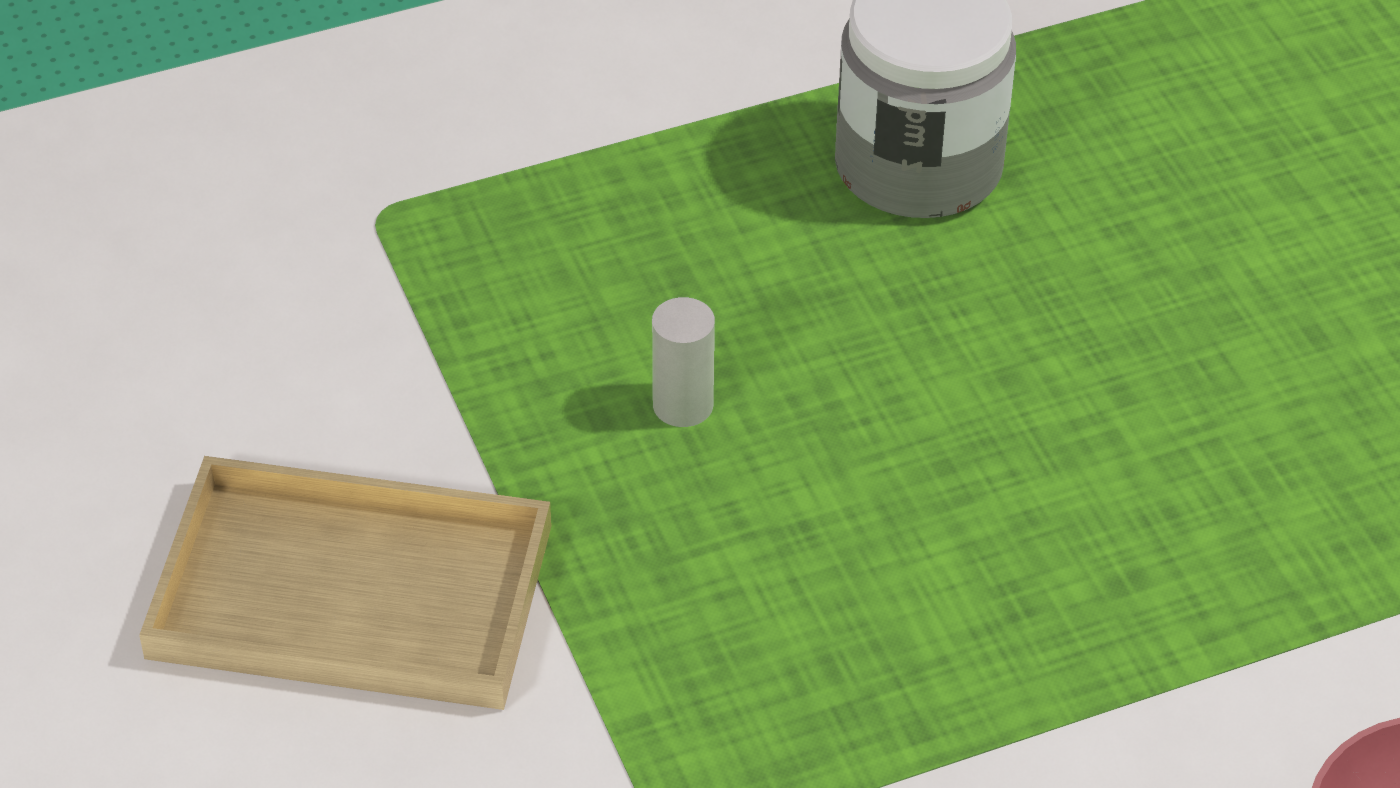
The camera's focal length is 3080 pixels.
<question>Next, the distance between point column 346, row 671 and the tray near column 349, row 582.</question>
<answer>0.06 m</answer>
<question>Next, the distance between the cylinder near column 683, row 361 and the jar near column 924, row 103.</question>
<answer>0.18 m</answer>
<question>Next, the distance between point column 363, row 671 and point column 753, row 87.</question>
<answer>0.43 m</answer>
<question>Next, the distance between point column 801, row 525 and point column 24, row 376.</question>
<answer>0.38 m</answer>
